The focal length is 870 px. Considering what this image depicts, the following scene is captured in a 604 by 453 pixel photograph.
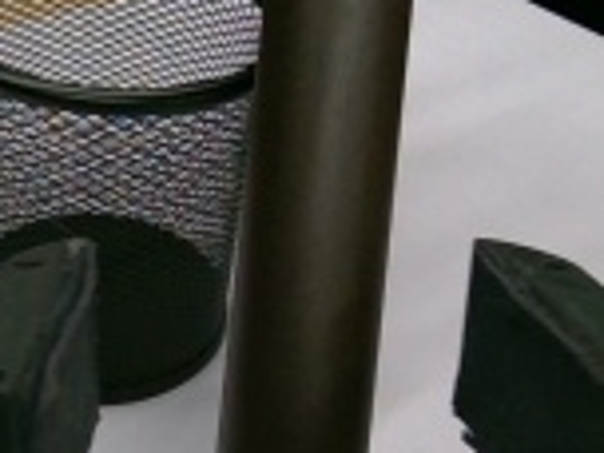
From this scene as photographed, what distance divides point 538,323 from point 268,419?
0.032 meters

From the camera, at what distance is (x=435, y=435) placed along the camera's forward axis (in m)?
0.251

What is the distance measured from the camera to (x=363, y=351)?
0.324ft

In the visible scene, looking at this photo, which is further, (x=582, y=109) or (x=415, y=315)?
(x=582, y=109)

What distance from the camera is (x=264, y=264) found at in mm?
103

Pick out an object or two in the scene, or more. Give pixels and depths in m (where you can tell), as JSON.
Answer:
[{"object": "brown comb", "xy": [303, 327], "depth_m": 0.100}, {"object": "black mesh cup", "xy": [97, 192]}]

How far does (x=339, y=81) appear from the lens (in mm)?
95

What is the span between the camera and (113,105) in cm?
18.0

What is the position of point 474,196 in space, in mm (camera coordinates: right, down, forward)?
(69, -11, 359)

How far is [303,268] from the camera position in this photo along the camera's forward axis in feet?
0.333

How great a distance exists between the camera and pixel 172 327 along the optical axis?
233 mm

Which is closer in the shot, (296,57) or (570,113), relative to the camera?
(296,57)

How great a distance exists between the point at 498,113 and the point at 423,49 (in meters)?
0.065

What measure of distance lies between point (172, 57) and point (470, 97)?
0.211 metres

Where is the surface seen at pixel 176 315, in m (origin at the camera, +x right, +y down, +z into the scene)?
(-0.034, 0.024, 0.231)

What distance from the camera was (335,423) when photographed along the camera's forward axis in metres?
0.099

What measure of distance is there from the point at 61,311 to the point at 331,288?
3.1 cm
